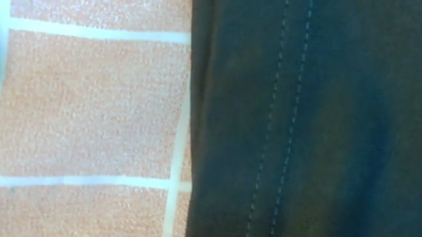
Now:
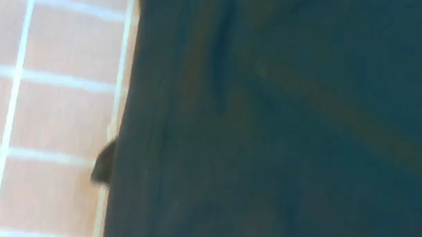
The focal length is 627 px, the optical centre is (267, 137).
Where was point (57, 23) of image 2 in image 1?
[31, 218]
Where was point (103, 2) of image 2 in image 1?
[118, 168]
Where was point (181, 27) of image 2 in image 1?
[275, 210]
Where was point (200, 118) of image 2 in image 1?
out of view
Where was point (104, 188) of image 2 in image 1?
out of view
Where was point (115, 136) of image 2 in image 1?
out of view
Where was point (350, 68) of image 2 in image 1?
out of view
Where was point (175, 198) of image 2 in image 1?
out of view
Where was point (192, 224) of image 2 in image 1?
out of view
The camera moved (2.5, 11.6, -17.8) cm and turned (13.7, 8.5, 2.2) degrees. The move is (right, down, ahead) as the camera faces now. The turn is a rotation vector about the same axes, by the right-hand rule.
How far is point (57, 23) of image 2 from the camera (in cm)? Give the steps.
Match in image 1: (31, 218)
Lens distortion: small
Without the rotation = (31, 218) rotated by (-13.7, -8.5, -2.2) degrees = (-97, 404)
Parallax in y = 404 - 23 = 381 px
Pixels from centre = 404 - 137 = 267 px
Depth = (focal length * move down - pixels from centre * move ahead) / parallax = (627 * 11.6 - 267 * (-17.8)) / 381 = (7273.2 - (-4752.6)) / 381 = 12025.8 / 381 = 31.6 cm
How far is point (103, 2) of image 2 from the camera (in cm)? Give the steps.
Match in image 1: (118, 168)
Lens distortion: small
Without the rotation = (118, 168) rotated by (-13.7, -8.5, -2.2) degrees = (10, 337)
Parallax in y = 337 - 2 = 335 px
Pixels from centre = 337 - 137 = 200 px
Depth = (focal length * move down - pixels from centre * move ahead) / parallax = (627 * 11.6 - 200 * (-17.8)) / 335 = (7273.2 - (-3560)) / 335 = 10833.2 / 335 = 32.3 cm
